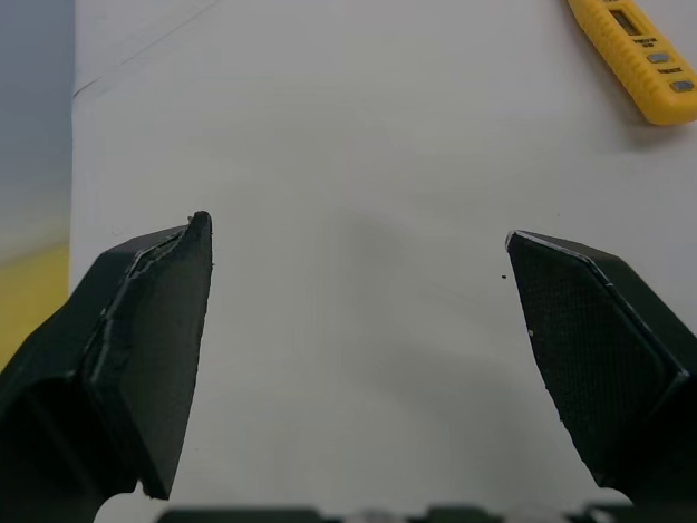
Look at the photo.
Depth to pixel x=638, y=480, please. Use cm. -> It's roughly 6.2 centimeters from the lens.
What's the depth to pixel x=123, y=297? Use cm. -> Its depth is about 6.1 centimeters.
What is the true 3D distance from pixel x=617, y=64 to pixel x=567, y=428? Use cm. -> 16.4 centimeters
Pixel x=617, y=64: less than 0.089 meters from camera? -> No
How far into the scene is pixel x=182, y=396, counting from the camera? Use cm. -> 7.5 centimeters.
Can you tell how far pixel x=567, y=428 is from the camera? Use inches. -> 3.0 inches.
